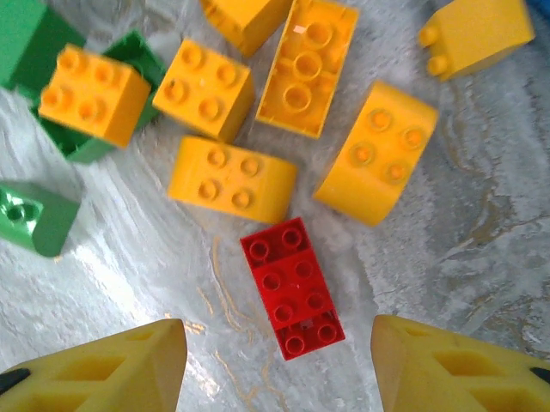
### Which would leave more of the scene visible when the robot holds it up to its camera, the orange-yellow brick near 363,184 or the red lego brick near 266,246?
The red lego brick.

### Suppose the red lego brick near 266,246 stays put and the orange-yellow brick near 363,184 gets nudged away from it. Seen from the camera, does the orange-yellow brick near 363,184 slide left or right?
Right.

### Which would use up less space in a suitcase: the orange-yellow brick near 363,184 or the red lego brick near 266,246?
The red lego brick.

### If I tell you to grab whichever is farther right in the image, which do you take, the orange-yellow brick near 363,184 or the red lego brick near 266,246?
The orange-yellow brick.

